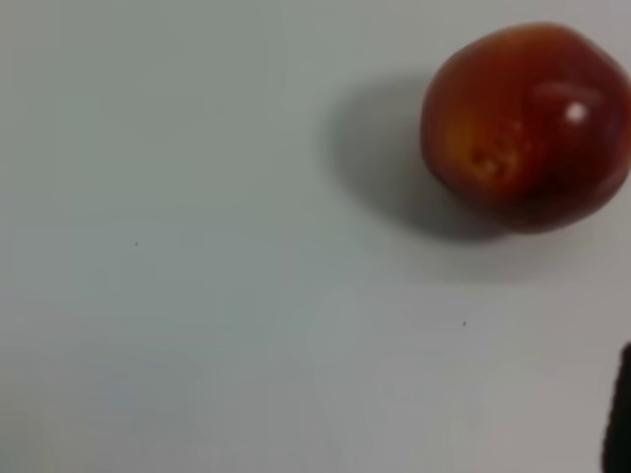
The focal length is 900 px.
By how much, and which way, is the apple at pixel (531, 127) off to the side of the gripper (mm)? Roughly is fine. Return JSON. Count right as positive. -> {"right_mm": 106}
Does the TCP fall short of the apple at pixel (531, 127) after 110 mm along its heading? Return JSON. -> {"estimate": true}
